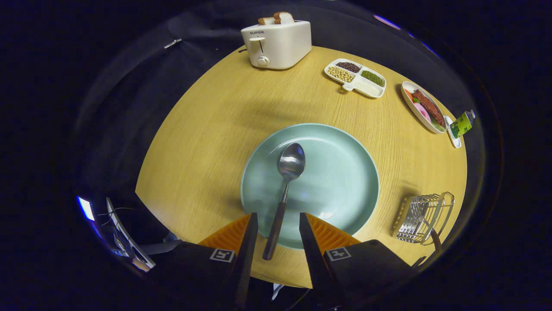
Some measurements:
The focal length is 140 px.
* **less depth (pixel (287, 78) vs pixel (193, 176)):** Pixel (193, 176).
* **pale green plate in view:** True.
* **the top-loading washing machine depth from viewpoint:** Not visible.
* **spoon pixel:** (284, 190)
